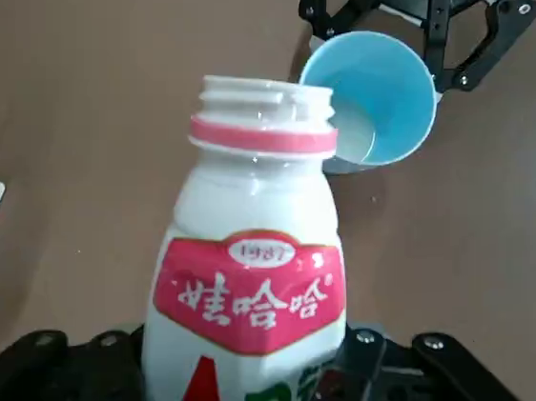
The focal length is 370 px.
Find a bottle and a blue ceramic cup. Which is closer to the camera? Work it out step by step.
Bottle: pixel (246, 322), depth ≈ 8.5 cm
Blue ceramic cup: pixel (383, 98), depth ≈ 24.9 cm
Depths: 8.5 < 24.9
Closer: bottle
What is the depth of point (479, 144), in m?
0.289
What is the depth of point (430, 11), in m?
0.227
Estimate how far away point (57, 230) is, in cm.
25.9
